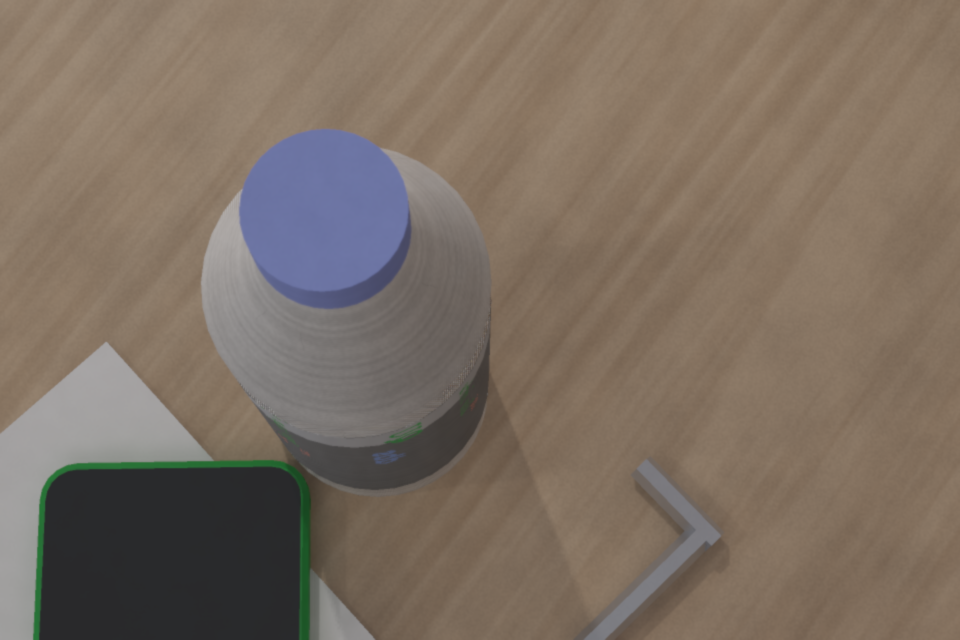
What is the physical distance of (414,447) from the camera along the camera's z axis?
380mm

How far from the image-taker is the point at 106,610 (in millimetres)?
429

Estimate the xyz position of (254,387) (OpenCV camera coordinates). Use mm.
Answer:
(-46, 14, 333)

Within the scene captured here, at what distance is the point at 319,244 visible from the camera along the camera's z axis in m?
0.289

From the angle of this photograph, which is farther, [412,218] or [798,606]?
[798,606]

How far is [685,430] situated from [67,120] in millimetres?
196

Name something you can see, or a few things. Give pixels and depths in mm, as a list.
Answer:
- bottle (354, 310): 307 mm

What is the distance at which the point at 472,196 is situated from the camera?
465mm

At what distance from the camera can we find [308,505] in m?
0.437

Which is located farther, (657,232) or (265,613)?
(657,232)

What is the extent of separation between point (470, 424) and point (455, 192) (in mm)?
89

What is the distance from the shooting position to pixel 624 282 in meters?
0.460

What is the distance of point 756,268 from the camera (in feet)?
1.511

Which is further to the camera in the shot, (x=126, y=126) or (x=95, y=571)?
(x=126, y=126)

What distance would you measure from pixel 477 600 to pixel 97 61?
0.619 ft

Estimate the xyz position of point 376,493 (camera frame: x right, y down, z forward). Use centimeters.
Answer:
(-2.8, 4.6, 43.9)

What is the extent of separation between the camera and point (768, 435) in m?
0.450

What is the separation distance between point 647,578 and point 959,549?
0.280 feet
